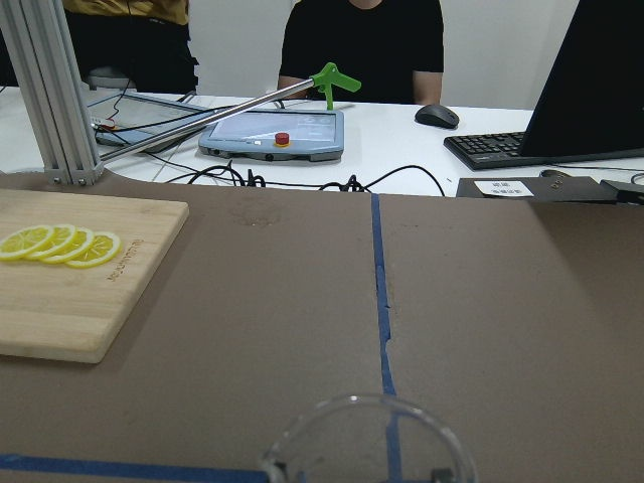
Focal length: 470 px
Measured from the camera, pixel x=343, y=158 is 0.962 metres away.
Pixel x=397, y=262 lies at roughly 0.511 metres from the camera.
From the look of it, pixel x=375, y=248 is 0.533 metres from the camera.
Between pixel x=543, y=151 and pixel x=81, y=125, the one that comes first in depth is pixel x=81, y=125.
